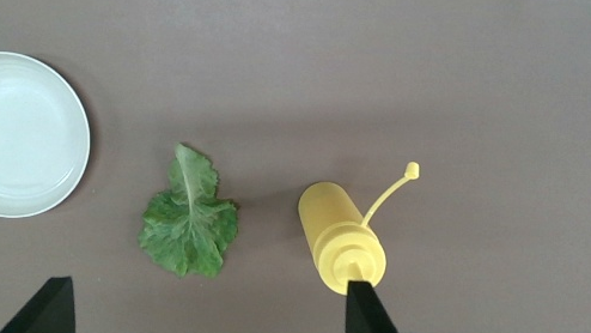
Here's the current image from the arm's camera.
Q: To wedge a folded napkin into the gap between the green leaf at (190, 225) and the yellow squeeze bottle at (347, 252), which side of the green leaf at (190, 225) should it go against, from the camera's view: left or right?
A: right
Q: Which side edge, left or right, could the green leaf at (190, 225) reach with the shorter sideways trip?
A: left
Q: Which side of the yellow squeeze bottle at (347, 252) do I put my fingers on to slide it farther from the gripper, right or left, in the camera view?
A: left
